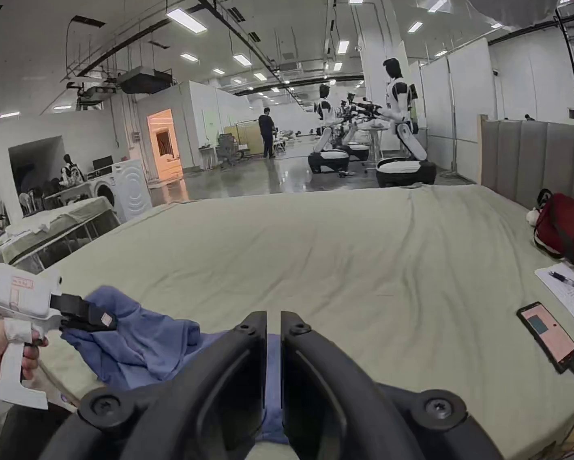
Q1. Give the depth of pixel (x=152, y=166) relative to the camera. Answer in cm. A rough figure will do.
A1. Pixel (x=152, y=166) sits about 685 cm away.

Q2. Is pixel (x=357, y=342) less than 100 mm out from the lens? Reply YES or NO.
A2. NO

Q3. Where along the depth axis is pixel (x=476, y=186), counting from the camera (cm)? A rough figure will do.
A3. Looks like 94 cm.

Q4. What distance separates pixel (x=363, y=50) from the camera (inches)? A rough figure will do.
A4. It's 175 in away.

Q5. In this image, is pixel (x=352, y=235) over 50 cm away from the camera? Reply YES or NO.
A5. YES

